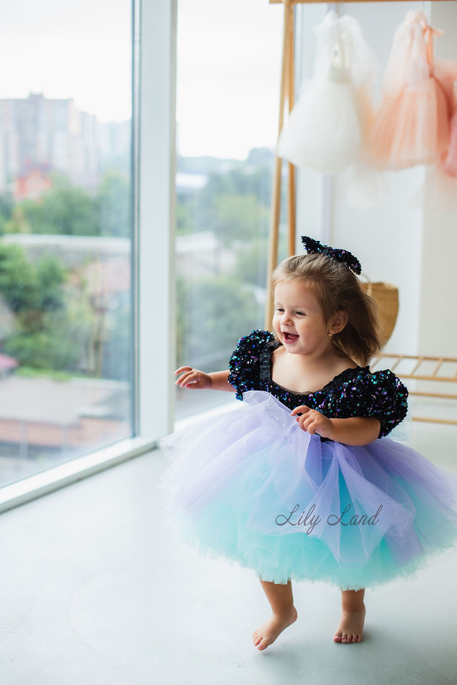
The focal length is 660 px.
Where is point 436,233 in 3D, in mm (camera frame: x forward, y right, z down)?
(3279, 1027, -541)

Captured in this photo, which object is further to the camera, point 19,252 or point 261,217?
point 261,217

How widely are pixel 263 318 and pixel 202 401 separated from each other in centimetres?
69

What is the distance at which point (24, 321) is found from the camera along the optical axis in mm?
2148

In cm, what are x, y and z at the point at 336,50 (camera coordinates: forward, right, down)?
(254, 41, -112)

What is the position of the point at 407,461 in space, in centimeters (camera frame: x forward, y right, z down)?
(132, 36, 24)

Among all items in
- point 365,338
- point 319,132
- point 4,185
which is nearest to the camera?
point 365,338

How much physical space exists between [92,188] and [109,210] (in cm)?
11

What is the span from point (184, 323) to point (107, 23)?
1.32 metres

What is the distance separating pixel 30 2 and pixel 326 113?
1.07 m

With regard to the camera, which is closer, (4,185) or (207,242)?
(4,185)

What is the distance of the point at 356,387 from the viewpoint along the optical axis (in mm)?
1281

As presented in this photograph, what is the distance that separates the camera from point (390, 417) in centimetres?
130

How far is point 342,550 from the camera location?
1.16 m

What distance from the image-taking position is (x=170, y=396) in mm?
2545

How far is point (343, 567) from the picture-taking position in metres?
1.16

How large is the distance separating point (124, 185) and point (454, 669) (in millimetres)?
1911

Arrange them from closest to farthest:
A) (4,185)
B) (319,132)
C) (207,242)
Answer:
(4,185) < (319,132) < (207,242)

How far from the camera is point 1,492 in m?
2.00

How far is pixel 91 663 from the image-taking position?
1.27 meters

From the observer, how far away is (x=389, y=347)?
3584 mm

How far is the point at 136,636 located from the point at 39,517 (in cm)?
66

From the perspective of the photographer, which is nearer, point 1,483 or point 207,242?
point 1,483
